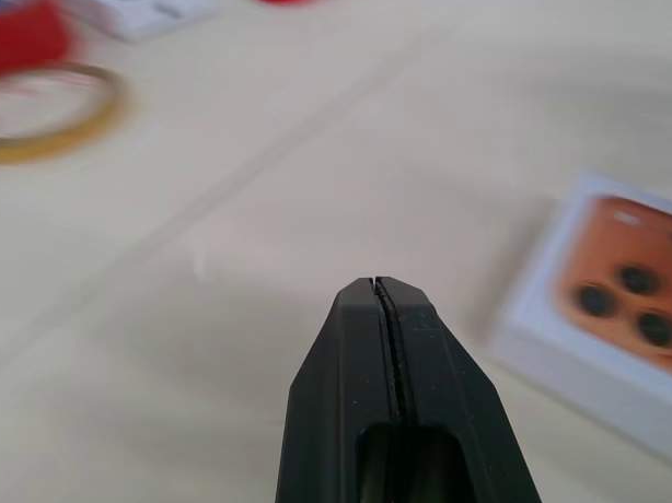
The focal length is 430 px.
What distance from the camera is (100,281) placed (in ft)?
0.601

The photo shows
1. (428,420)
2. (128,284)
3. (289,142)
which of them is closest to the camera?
(428,420)

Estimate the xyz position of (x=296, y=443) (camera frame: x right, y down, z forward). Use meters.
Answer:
(-0.005, 0.026, 0.059)

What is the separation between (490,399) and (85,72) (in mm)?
348

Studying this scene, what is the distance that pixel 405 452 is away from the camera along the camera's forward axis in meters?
0.060

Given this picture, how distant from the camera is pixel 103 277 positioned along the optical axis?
0.605 feet

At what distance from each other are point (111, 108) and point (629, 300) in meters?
0.289

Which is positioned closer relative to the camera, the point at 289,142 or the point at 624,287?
the point at 624,287

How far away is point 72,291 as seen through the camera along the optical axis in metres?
0.180

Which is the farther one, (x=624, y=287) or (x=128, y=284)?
(x=128, y=284)

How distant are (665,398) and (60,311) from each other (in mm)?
211

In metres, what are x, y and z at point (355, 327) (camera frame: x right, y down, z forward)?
(0.003, 0.013, 0.072)

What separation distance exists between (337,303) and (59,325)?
143 mm

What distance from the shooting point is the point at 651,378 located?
11.9 centimetres

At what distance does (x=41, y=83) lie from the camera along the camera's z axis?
0.295 metres

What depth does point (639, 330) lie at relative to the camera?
0.126m

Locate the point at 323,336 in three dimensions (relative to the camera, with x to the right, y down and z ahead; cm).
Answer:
(-0.2, 1.5, 7.5)

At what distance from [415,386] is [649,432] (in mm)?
113

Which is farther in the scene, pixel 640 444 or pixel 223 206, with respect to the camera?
pixel 223 206

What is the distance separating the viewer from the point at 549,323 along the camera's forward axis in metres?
0.130

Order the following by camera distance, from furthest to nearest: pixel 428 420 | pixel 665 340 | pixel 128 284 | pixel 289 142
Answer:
pixel 289 142 > pixel 128 284 > pixel 665 340 > pixel 428 420

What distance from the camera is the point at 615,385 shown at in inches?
4.89

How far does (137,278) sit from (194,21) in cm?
27.3
